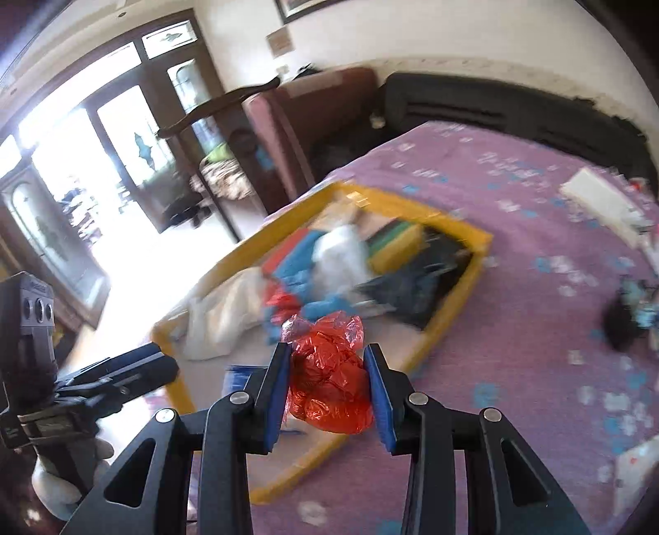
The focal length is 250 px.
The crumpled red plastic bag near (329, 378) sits 100 millimetres from the camera.
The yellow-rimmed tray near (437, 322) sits 176 millimetres from the camera.
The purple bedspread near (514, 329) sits 184 millimetres from the camera.
